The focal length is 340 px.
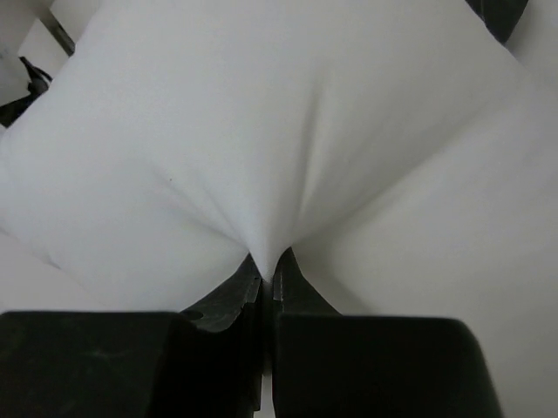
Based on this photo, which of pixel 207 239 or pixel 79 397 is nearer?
pixel 79 397

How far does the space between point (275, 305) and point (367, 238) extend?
9.3 centimetres

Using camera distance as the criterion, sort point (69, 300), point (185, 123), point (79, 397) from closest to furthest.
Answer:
point (79, 397) → point (185, 123) → point (69, 300)

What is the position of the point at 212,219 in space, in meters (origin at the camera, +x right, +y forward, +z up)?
(-0.033, 0.151, -0.006)

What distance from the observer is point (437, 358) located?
0.031 meters

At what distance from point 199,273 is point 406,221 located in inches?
4.00

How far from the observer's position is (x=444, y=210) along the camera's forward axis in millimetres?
164

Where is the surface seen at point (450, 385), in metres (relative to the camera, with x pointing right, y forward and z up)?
(0.014, 0.029, -0.015)

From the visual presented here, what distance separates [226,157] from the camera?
0.147m

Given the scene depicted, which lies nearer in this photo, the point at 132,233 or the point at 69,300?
the point at 132,233

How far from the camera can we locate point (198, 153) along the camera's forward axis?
0.498 feet

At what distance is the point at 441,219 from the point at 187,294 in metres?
0.126

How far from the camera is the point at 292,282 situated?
3.83 inches

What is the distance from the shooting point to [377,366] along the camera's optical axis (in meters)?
0.030

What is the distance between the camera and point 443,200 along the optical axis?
0.165 m

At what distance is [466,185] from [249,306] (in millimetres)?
133

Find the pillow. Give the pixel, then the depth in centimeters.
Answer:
[262, 157], 14.5 centimeters

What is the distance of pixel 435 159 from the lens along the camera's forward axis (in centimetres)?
16.6
